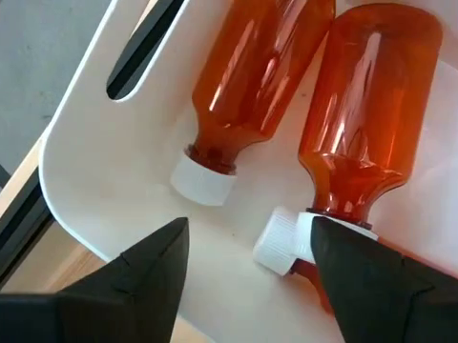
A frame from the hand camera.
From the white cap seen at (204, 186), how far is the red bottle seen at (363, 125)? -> 2.6 inches
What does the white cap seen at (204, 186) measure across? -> 0.6 inches
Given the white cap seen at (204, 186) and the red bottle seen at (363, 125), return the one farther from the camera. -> the white cap
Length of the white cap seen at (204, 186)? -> 1.0 inches
